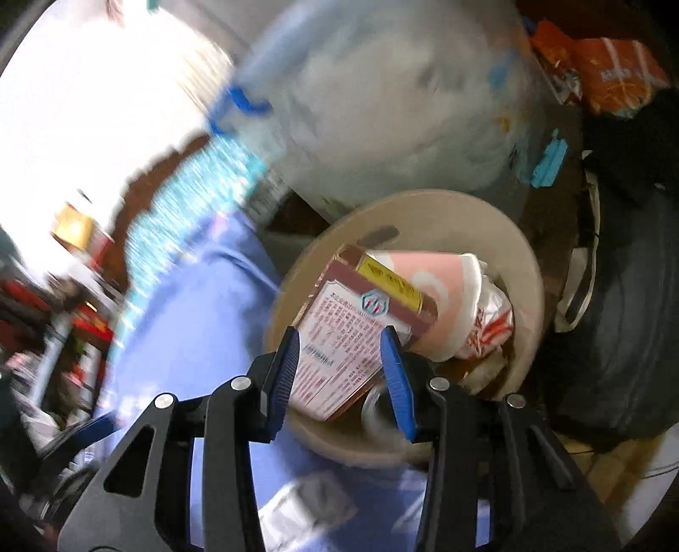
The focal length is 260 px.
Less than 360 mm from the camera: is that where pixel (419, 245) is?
yes

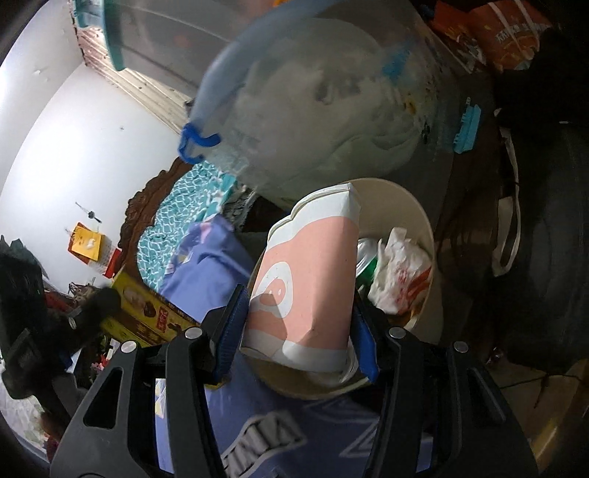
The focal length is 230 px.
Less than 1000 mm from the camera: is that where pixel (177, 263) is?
yes

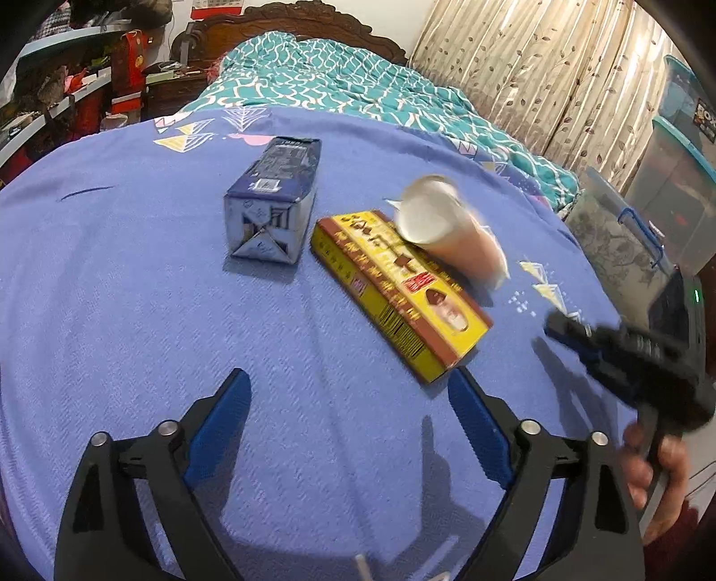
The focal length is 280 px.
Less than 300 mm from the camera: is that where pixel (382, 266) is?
yes

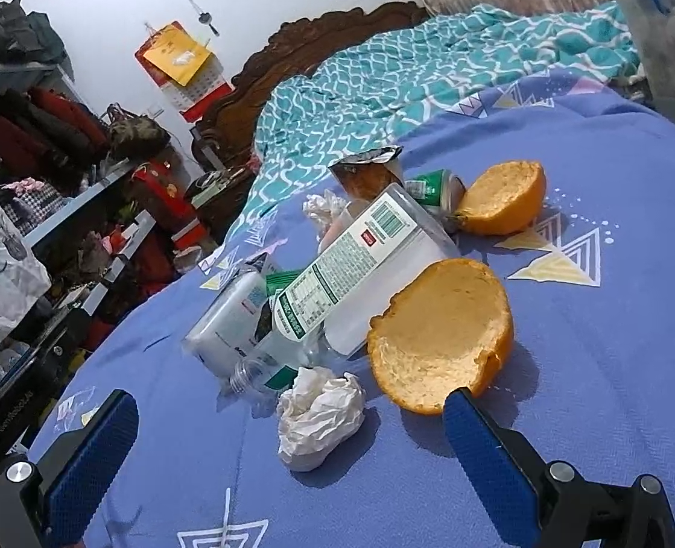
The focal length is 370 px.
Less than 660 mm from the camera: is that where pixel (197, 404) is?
yes

